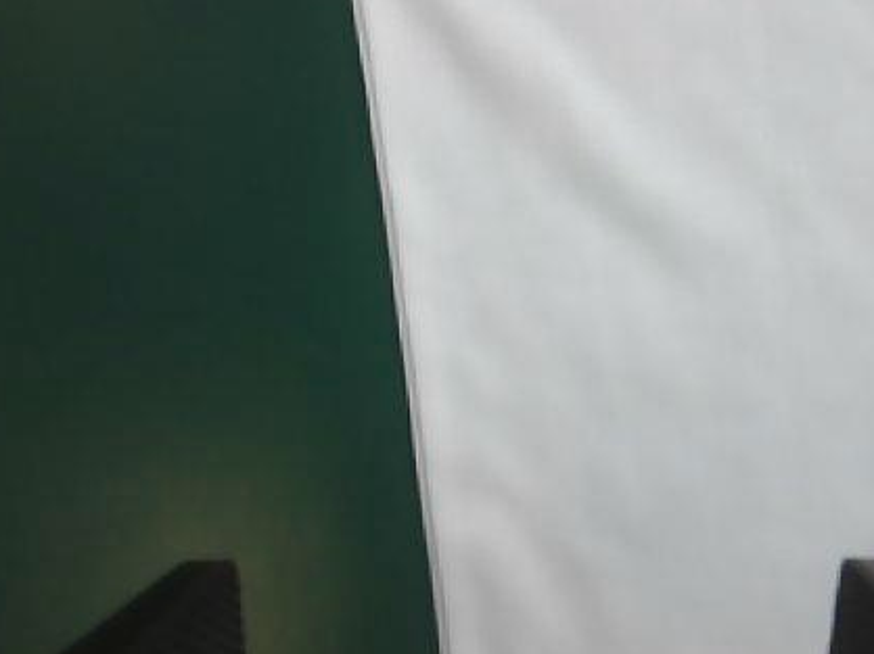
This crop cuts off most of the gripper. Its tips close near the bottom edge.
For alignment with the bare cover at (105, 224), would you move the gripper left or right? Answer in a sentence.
Relative to the gripper, the bare cover at (105, 224) is on the left.
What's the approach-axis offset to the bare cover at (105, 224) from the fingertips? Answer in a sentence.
The forward offset of the bare cover at (105, 224) from the gripper's fingertips along the tool axis is 13.7 cm.
